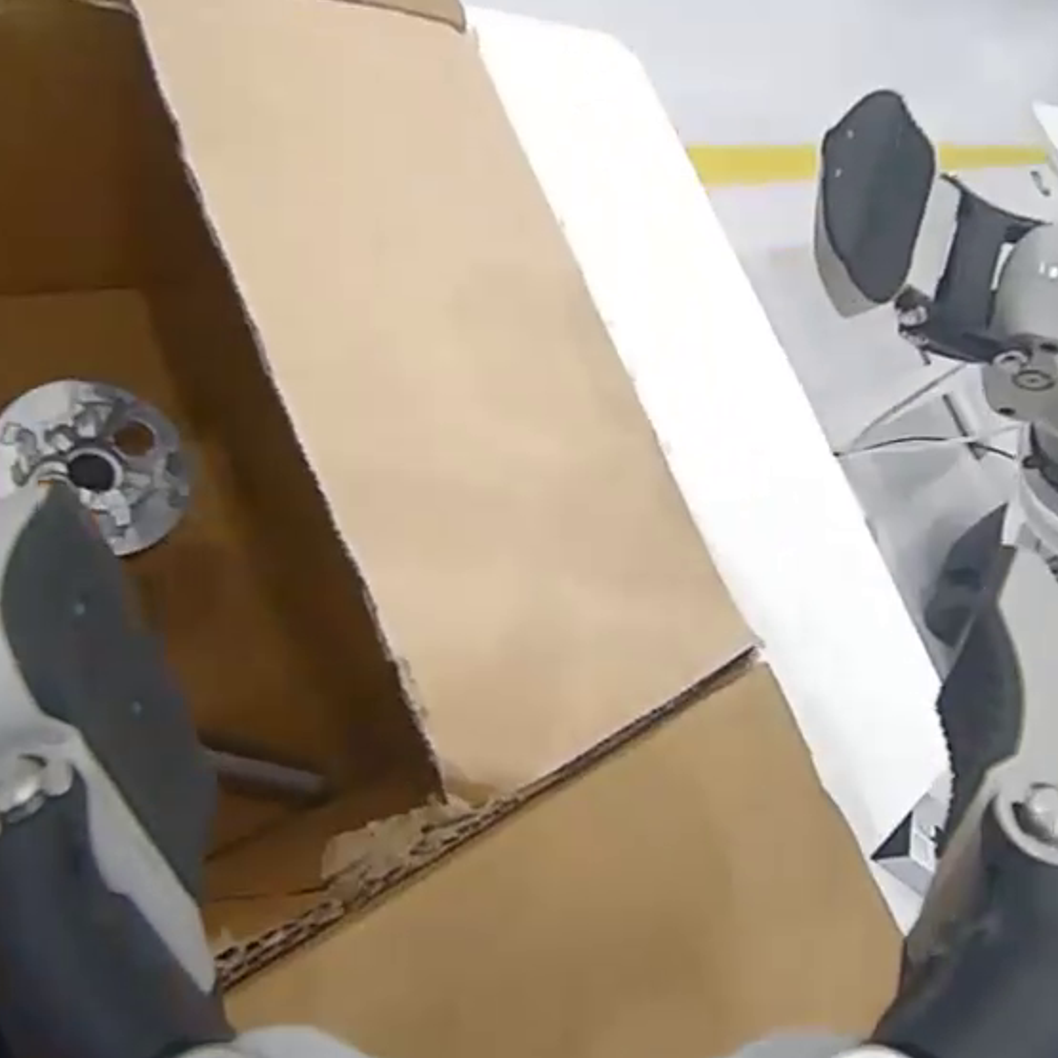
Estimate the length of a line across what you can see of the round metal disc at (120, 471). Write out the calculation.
Actual span: about 6.0 cm
Opposite edges: (0, 413), (187, 504)
Span in pixels = sqrt((187 - 0)^2 + (504 - 413)^2) = 208 px
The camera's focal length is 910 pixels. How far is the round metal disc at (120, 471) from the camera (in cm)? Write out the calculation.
Distance from the camera = focal length * actual span / span in pixels = 910 * 6.0 / 208 = 26.2 cm
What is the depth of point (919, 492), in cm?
205.3
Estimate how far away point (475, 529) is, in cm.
23.7
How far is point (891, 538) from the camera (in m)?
1.917
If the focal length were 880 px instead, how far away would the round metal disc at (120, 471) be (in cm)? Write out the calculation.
Distance from the camera = focal length * actual span / span in pixels = 880 * 6.0 / 208 = 25.4 cm
